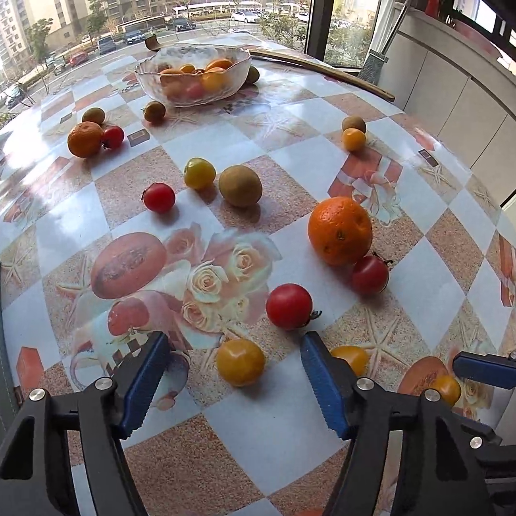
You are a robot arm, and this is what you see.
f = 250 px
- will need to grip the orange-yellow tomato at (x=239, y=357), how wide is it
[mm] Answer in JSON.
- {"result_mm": 22}
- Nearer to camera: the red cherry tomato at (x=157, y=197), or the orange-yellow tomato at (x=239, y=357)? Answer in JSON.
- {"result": "orange-yellow tomato"}
